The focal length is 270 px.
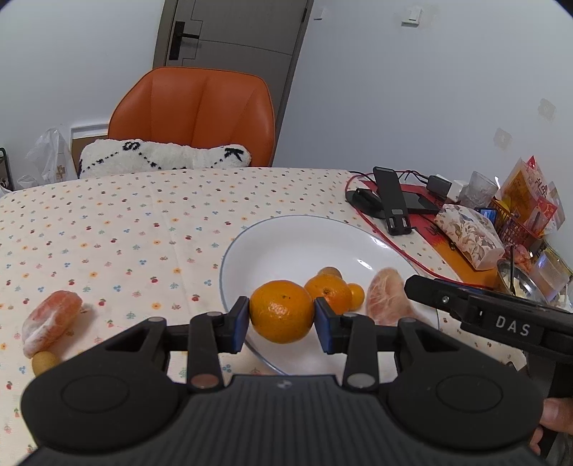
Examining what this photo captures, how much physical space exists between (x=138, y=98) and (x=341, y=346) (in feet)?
2.59

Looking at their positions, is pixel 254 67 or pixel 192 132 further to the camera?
pixel 254 67

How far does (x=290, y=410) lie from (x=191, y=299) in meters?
0.20

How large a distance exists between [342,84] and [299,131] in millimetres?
451

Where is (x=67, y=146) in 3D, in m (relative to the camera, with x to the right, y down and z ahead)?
(-1.190, -0.518, 1.036)

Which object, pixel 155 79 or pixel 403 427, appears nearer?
pixel 403 427

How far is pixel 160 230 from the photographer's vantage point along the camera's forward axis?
28.9cm

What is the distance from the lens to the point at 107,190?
33.0 centimetres

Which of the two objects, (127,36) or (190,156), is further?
(127,36)

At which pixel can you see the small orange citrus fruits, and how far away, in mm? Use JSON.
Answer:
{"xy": [331, 292], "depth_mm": 214}

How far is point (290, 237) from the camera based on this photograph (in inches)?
11.45

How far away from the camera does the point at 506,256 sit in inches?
14.71

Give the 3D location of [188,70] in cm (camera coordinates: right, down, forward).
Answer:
(-28.5, -50.5, 64.1)

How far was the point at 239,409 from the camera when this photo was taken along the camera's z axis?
49 mm

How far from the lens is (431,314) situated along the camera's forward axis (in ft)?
0.72

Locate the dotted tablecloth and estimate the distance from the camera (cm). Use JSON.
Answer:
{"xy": [125, 222], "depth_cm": 28.5}

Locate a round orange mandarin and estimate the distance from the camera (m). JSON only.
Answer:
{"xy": [281, 311], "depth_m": 0.138}

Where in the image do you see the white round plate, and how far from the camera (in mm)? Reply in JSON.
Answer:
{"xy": [287, 233], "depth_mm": 289}

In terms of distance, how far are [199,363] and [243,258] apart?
175 mm

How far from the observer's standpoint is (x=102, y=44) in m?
0.89

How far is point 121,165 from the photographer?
557 mm
